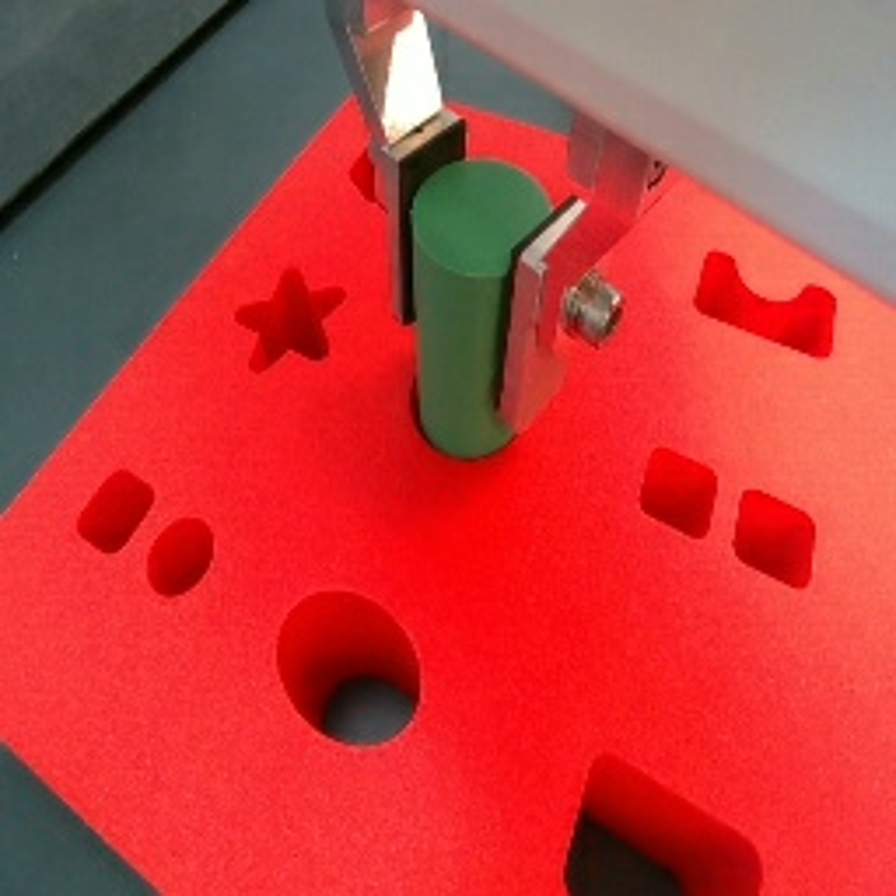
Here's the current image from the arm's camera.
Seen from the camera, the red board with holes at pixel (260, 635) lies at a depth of 14 cm.
